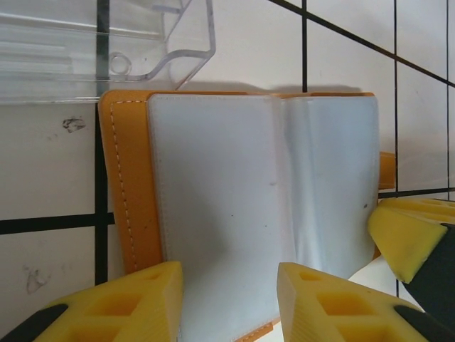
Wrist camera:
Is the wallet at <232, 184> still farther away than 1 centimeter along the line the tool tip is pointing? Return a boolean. True
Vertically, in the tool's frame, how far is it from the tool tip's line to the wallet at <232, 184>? Up: 2.2 centimeters.
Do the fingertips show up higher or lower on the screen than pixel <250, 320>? Higher.
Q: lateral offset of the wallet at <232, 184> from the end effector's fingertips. Right: 0.1 centimeters.
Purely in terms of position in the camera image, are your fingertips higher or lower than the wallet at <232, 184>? Lower.
